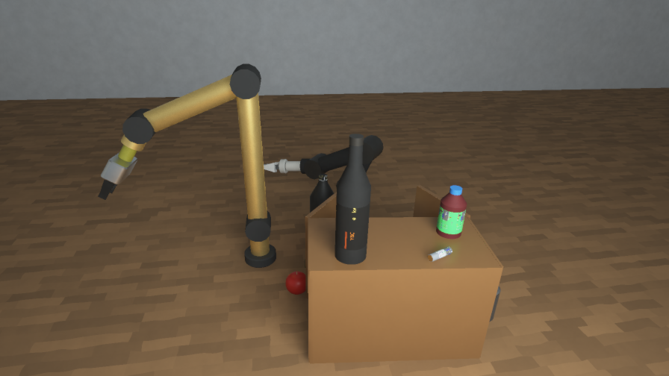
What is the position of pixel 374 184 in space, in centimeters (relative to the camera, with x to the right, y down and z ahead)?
(19.9, -1.7, 202.3)

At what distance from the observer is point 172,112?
1180 mm

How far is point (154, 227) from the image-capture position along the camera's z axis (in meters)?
1.622

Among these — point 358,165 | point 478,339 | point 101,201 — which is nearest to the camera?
point 358,165

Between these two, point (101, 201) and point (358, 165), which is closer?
point (358, 165)

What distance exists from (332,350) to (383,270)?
27.3 cm

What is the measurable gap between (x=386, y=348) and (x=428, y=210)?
46.5cm

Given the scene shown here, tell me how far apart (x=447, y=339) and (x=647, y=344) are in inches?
23.50

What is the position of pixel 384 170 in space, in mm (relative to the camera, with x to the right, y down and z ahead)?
(267, -94, 2184)

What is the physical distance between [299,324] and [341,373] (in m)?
0.202

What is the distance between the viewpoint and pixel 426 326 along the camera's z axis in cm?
101.8

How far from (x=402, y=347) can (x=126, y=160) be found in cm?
96.2

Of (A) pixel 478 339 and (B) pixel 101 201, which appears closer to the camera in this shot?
(A) pixel 478 339

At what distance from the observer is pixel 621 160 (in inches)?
94.79

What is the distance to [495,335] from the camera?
1.154 metres

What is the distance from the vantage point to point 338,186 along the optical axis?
88.4 cm

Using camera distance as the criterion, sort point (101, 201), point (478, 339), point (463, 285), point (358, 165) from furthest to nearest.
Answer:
point (101, 201) > point (478, 339) > point (463, 285) > point (358, 165)

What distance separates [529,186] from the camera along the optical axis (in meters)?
2.043

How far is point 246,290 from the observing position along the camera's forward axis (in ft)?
4.259

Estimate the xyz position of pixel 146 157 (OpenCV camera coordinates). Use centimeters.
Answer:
(-104.6, -16.8, 226.3)

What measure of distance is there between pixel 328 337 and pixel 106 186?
788 millimetres

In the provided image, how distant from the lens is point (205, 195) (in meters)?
1.873
